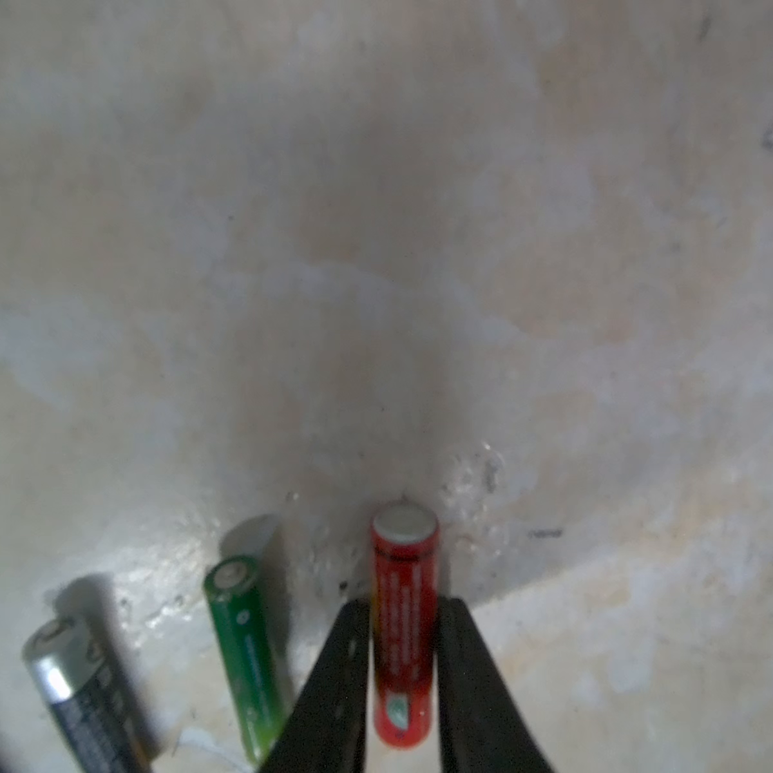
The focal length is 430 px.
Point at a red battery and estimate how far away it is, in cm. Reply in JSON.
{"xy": [402, 524], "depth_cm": 8.3}
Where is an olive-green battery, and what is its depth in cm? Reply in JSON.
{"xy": [231, 583], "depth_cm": 7.9}
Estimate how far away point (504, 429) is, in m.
0.088
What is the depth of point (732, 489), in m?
0.101
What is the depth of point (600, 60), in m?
0.072
